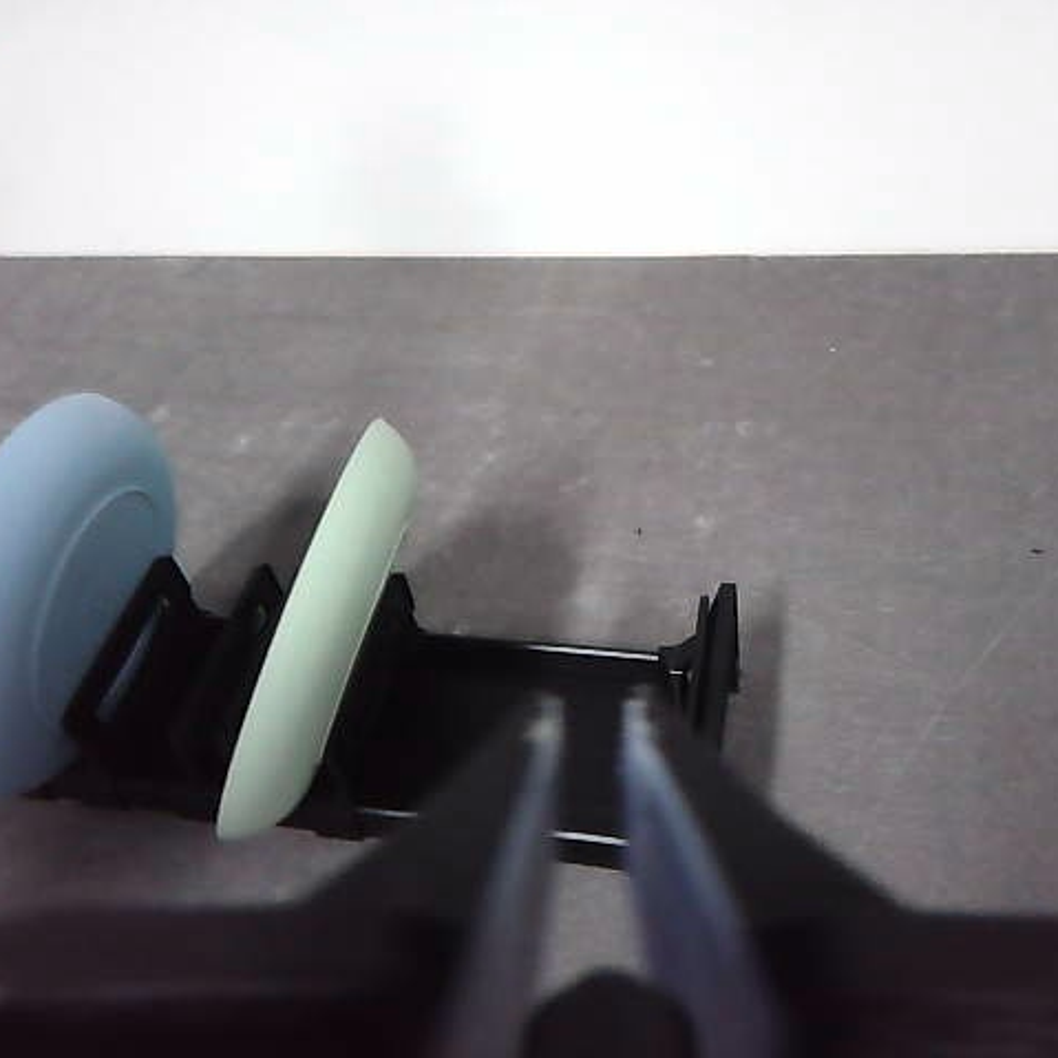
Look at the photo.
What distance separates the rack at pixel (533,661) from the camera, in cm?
53.5 cm

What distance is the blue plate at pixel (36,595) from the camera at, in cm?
41.5 cm

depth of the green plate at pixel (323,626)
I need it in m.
0.366 m

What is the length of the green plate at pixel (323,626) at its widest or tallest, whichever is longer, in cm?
17.4 cm

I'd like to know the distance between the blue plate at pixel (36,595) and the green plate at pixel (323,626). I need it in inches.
5.5 in

